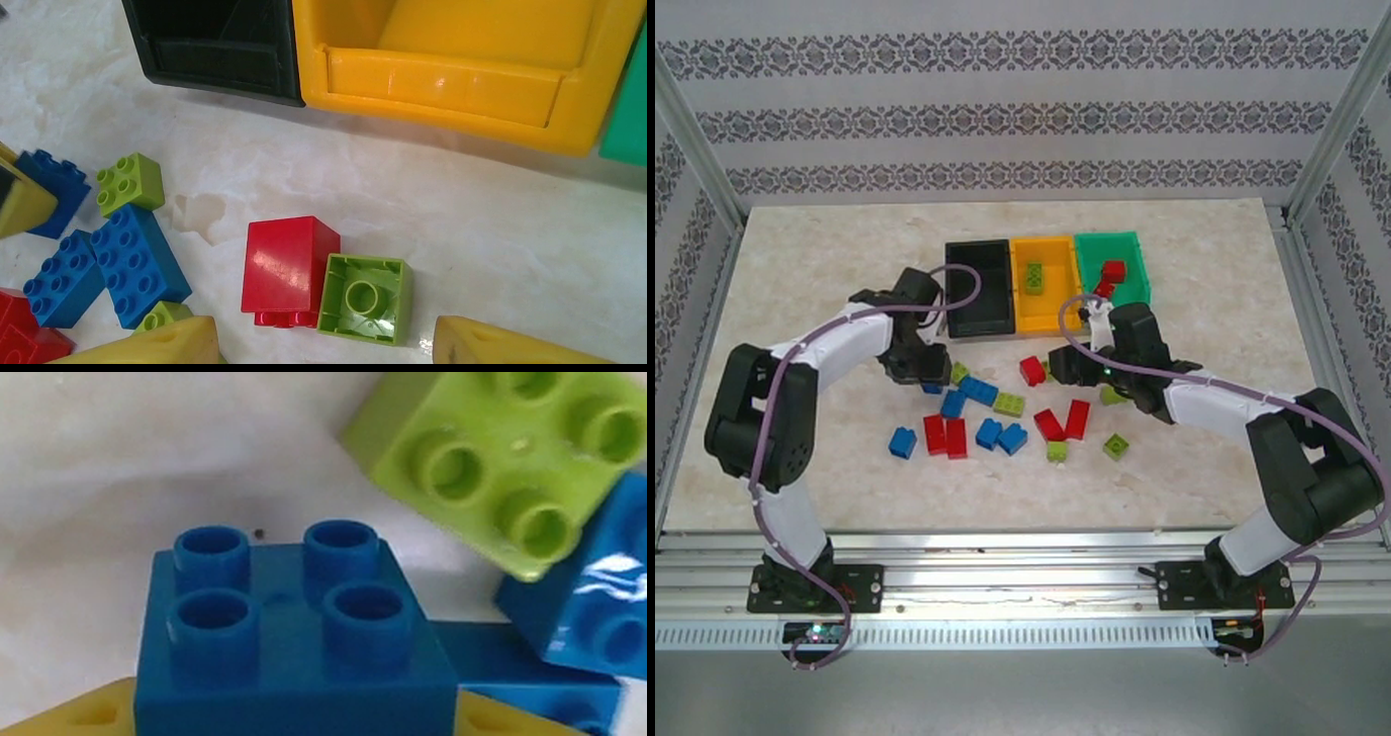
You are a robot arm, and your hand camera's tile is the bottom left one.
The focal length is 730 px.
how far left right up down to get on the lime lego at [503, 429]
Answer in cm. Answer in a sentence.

It needs 2.8 centimeters right and 3.3 centimeters up.

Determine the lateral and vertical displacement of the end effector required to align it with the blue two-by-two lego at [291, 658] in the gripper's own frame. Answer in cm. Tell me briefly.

0.0 centimeters left and 2.1 centimeters up.

